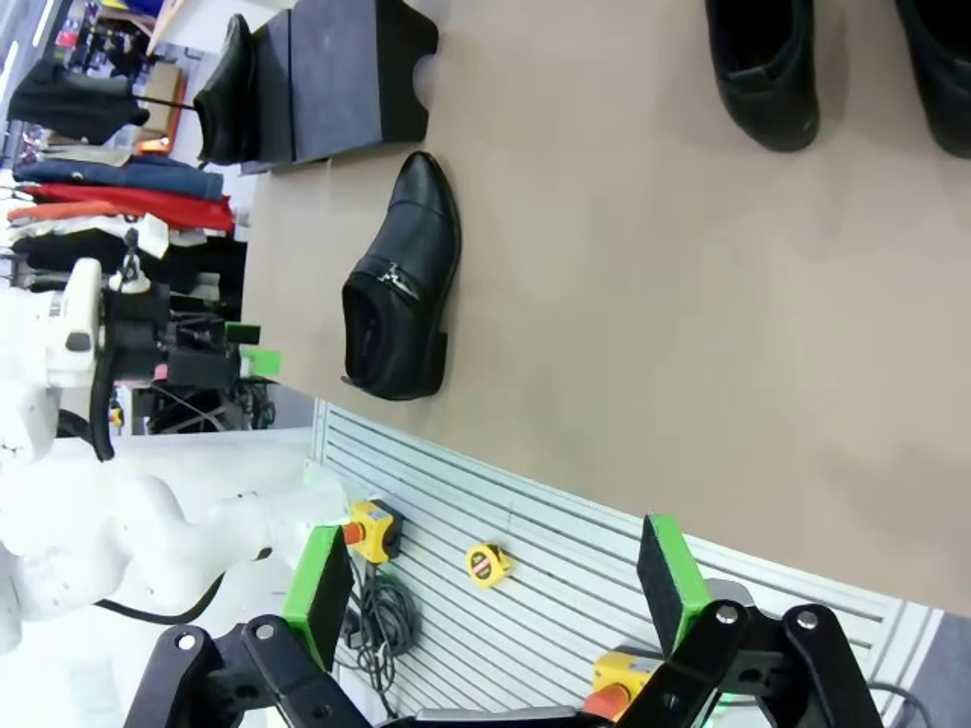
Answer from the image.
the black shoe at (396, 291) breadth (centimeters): 10.0
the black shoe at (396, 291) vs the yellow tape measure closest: black shoe
